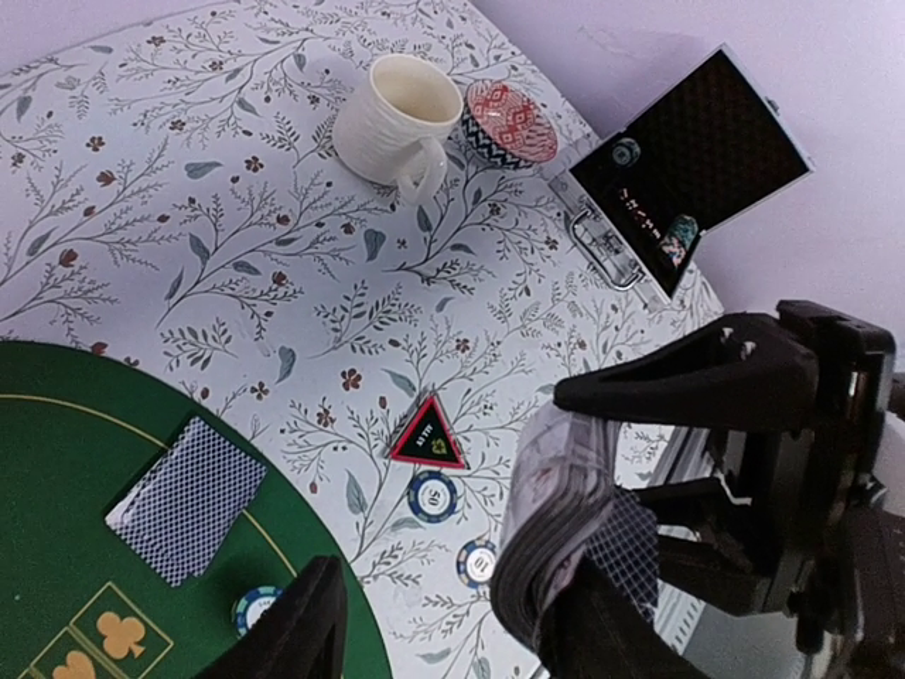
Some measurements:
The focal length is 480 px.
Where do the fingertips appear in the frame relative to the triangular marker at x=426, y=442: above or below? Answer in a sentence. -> In the frame, the fingertips are below the triangular marker at x=426, y=442.
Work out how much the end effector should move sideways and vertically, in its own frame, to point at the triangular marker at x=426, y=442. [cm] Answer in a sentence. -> To line the gripper up with the triangular marker at x=426, y=442 in its own frame, it should move 1.8 cm left and 13.9 cm down.
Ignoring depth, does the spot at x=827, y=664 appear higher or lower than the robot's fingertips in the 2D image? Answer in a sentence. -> The spot at x=827, y=664 is lower in the 2D image.
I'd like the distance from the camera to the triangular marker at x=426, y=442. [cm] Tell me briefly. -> Close to 35.6 cm.
